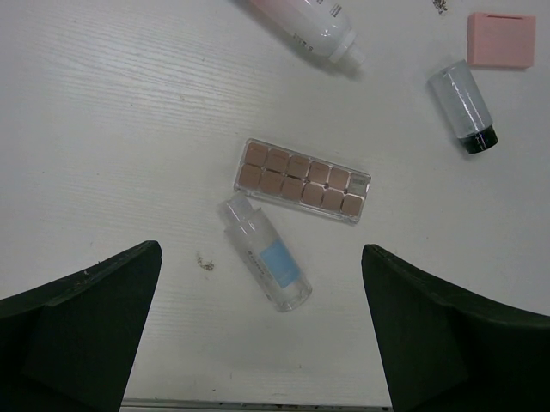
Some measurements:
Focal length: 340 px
Which of the brown palette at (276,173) or the pink square is nearest the gripper's fingertips?
1) the pink square 2) the brown palette
=> 2
